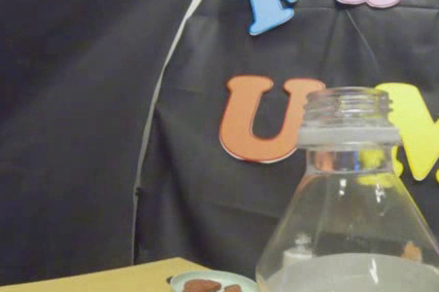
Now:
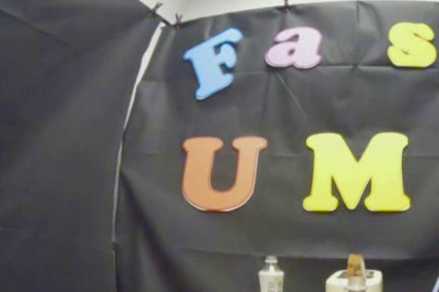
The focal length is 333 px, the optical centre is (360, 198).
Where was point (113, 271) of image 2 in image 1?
[133, 220]
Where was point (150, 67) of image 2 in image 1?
[203, 3]
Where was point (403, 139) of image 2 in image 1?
out of view
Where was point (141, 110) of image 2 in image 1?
[187, 45]
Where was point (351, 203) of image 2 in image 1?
[420, 172]
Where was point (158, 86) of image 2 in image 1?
[209, 22]
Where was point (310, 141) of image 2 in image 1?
[378, 90]
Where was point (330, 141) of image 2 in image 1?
[403, 93]
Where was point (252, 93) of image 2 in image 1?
[315, 30]
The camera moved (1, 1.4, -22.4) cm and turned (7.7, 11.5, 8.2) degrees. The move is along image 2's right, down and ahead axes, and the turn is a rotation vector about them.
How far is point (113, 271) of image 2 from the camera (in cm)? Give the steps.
In image 1: (133, 220)
Lens distortion: too large to triangulate
Estimated depth ≈ 97.6 cm
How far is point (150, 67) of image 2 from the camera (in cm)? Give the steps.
In image 1: (203, 3)
Lens distortion: too large to triangulate
Estimated depth ≈ 117.4 cm
